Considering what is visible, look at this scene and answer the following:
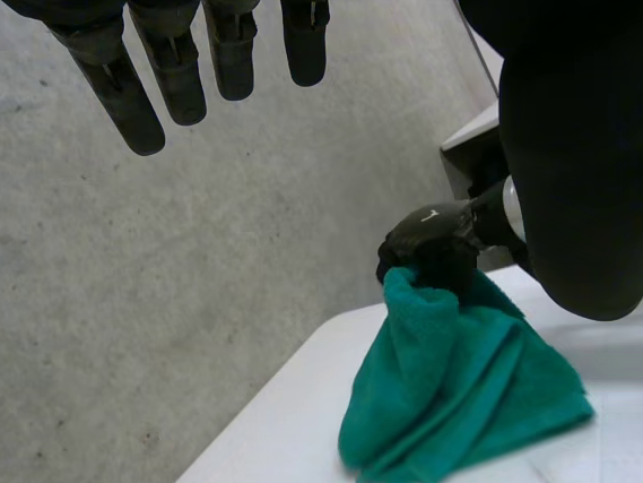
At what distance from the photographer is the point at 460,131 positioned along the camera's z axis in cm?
173.9

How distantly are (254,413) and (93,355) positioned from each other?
0.257 metres

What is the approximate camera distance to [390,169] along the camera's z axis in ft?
4.478

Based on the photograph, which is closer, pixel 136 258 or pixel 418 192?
pixel 136 258

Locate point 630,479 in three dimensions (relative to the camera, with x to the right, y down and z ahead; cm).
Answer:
(20.8, 16.0, 29.2)

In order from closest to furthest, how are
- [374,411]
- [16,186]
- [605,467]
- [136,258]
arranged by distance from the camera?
[605,467], [374,411], [16,186], [136,258]

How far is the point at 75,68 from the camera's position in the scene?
0.706 meters

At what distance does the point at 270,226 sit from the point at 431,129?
1.006 m

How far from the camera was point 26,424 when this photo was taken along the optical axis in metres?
0.520

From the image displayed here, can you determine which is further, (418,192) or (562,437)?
(418,192)

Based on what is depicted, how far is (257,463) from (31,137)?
0.544 m

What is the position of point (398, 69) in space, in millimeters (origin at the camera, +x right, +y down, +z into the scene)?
(279, -621, 1620)

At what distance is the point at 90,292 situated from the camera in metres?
0.620

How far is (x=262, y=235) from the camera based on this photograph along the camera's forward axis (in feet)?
2.941

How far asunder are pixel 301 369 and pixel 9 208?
19.57 inches

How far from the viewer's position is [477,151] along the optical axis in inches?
72.32

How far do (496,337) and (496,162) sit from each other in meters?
1.565

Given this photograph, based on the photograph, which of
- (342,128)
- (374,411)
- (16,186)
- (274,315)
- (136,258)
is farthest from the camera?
(342,128)

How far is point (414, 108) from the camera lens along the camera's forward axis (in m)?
1.625

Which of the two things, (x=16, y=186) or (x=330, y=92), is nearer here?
(x=16, y=186)

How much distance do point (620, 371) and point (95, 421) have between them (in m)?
0.605

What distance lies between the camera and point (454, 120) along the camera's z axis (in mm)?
1905

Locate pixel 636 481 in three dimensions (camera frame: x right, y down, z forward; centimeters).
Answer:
(21.0, 16.0, 28.9)
